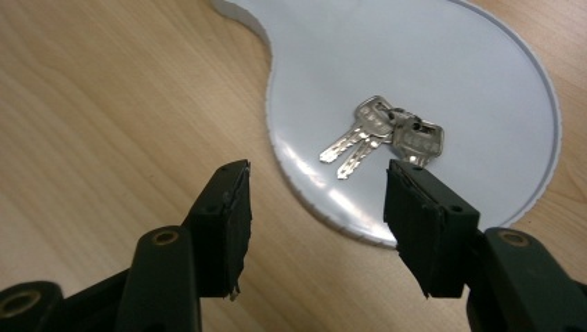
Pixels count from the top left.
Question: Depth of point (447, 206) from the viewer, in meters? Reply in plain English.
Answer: Point (447, 206) is at a depth of 0.071 meters.

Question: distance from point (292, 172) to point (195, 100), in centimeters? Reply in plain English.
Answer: Measured in 3D, the distance from point (292, 172) to point (195, 100) is 8.4 centimeters.

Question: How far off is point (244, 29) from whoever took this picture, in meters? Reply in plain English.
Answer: Relative to the camera, point (244, 29) sits at a depth of 0.211 meters.

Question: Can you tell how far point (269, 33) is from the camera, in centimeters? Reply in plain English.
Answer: Point (269, 33) sits 19.4 centimeters from the camera.

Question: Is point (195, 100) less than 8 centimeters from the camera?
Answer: no

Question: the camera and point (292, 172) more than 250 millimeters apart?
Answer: no

